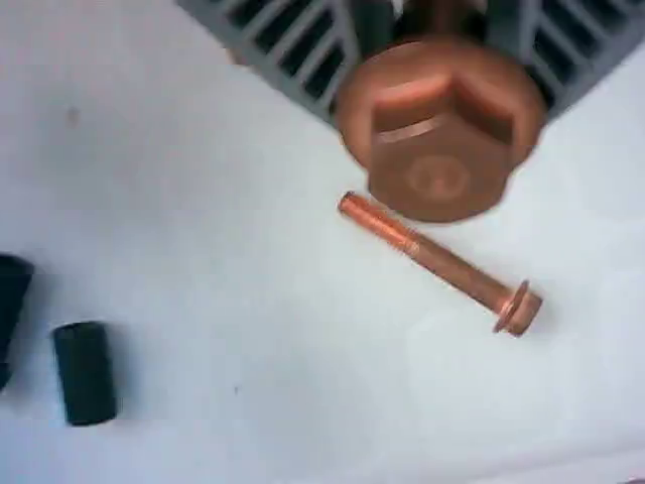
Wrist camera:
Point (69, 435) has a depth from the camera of 281 mm.
